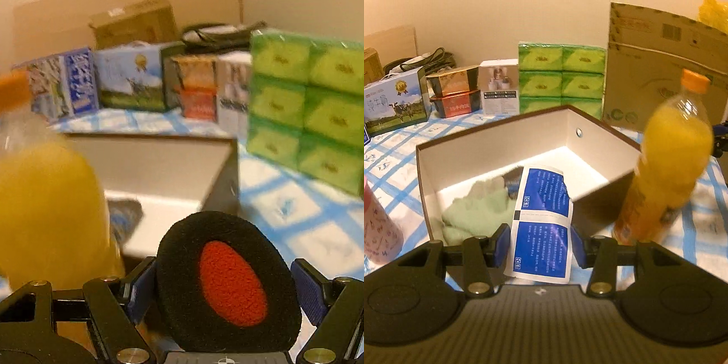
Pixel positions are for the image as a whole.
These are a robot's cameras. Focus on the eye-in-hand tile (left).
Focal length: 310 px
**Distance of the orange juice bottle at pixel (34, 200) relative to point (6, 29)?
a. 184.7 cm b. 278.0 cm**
a

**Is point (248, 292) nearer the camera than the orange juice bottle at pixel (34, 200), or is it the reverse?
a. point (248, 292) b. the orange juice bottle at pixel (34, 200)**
a

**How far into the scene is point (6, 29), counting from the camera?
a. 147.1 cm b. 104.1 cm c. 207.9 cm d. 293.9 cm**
a

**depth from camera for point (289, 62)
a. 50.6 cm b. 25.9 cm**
a

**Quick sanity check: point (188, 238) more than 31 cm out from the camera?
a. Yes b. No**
b

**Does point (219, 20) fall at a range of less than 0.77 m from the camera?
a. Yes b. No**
b

